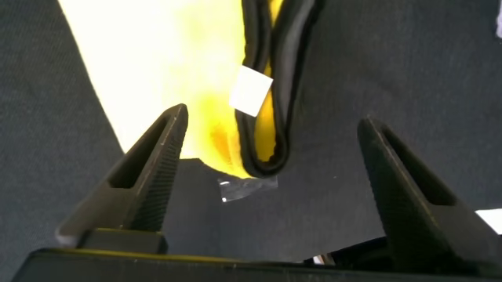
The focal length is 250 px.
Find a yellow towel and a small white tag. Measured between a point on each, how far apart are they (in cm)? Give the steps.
Yellow towel: pixel (161, 46), depth ≈ 17.8 cm
Small white tag: pixel (252, 86), depth ≈ 19.6 cm
Gap in the image plane ≈ 6.9 cm
Depth gap = 19.6 - 17.8 = 1.8 cm
Distance = √(gap in the image plane² + depth gap²) = √(6.9² + 1.8²) = 7.1 cm
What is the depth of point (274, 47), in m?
0.19
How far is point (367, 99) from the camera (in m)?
0.23
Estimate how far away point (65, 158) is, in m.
0.21
